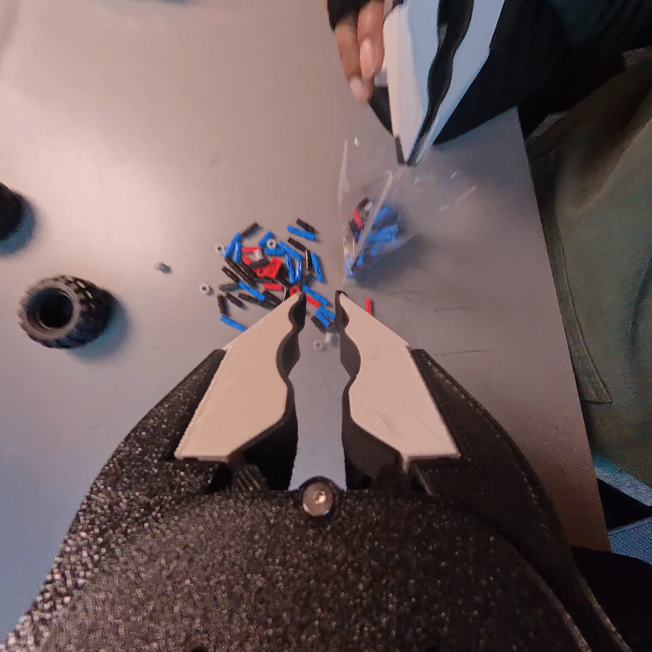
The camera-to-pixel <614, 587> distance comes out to 8 inches.
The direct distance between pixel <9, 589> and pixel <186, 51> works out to 18 inches.
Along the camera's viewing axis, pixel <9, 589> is 8 inches out.
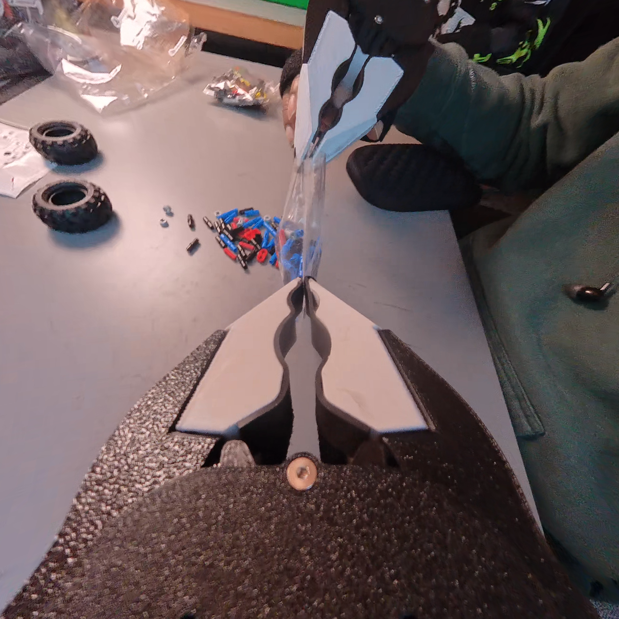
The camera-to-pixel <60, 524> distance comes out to 5 inches.
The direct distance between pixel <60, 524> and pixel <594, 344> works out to 13 inches.
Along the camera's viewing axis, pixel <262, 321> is 4 inches out.
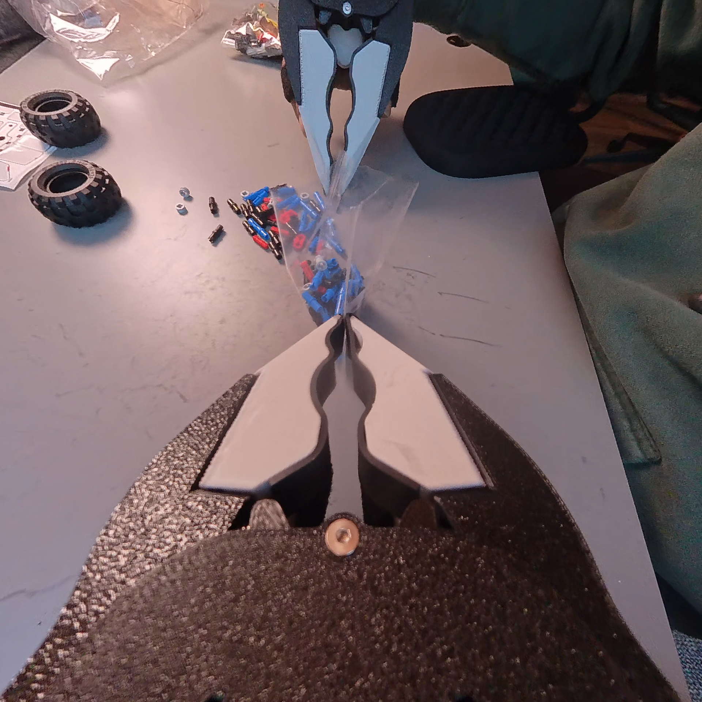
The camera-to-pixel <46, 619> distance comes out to 5 inches.
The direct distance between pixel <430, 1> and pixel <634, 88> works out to 9 inches.
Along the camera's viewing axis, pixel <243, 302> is 8 inches out.
